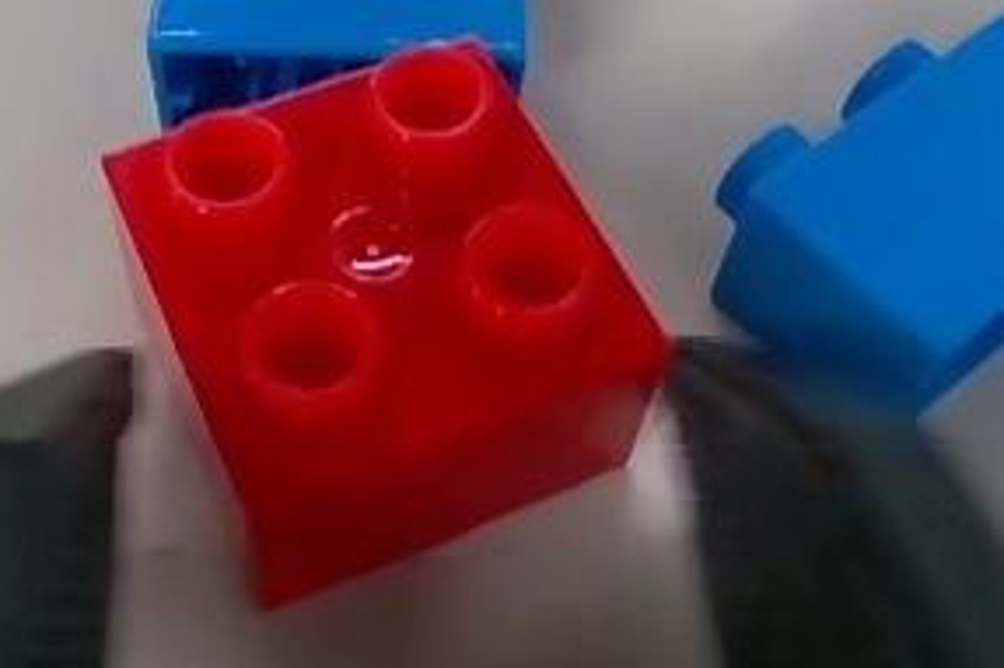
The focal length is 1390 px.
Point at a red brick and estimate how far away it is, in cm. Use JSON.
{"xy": [383, 306], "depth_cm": 9.3}
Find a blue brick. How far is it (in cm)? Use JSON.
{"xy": [953, 204], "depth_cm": 10.2}
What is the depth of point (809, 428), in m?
0.077
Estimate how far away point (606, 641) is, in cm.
9.9
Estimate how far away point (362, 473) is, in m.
0.087
